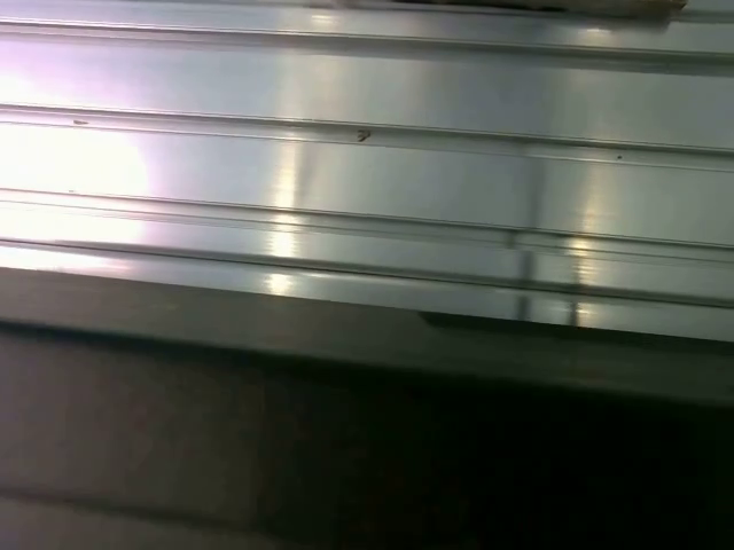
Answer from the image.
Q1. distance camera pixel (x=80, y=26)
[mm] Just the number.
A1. 218

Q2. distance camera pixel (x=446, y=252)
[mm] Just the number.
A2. 207

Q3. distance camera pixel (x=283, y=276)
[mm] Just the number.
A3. 214

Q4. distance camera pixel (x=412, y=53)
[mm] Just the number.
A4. 205

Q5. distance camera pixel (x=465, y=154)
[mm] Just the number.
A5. 205

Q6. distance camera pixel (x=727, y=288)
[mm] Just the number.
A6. 194

